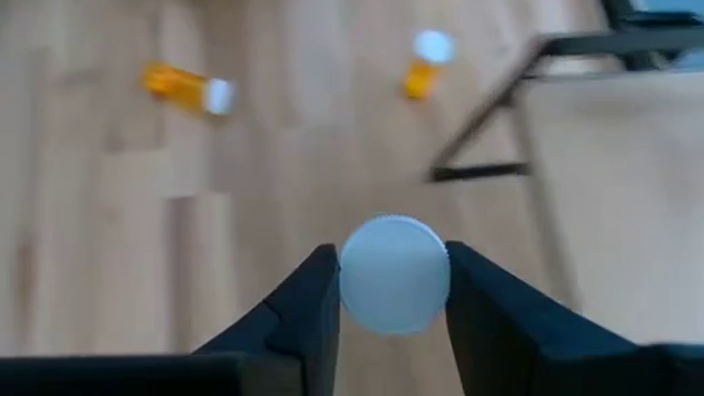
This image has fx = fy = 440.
distance from camera to the spot at pixel <104, 179>	32.4 centimetres
camera depth of the spot at pixel <112, 201>	32.1 centimetres
real distance the spot at pixel <656, 89> to the white-capped vial at pixel <393, 273>	20.4 centimetres
camera-to-white-capped vial at pixel <393, 273> distance	10.2 centimetres
the spot at pixel <494, 45> range from camera	39.6 centimetres
